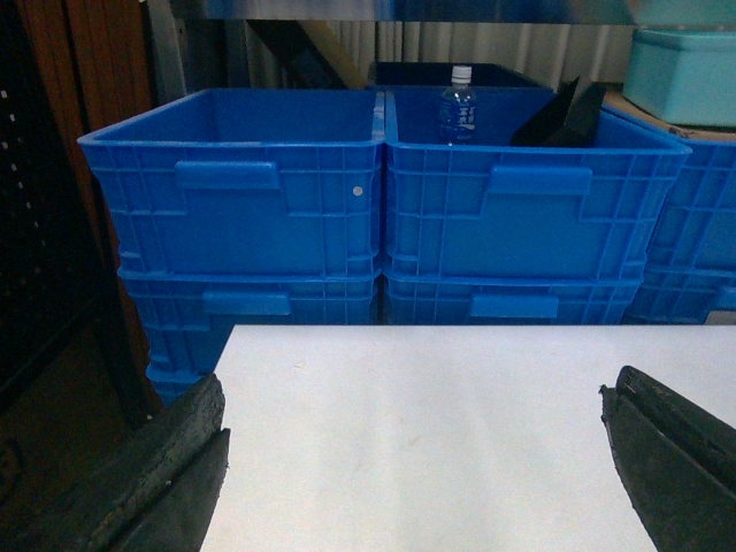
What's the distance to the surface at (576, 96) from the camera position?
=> 650 mm
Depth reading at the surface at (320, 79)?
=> 1261 mm
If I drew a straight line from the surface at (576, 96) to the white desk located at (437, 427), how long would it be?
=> 510 mm
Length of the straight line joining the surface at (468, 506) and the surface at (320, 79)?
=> 1190 mm
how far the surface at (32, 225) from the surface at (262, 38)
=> 741 mm
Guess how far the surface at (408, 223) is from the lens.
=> 519 mm
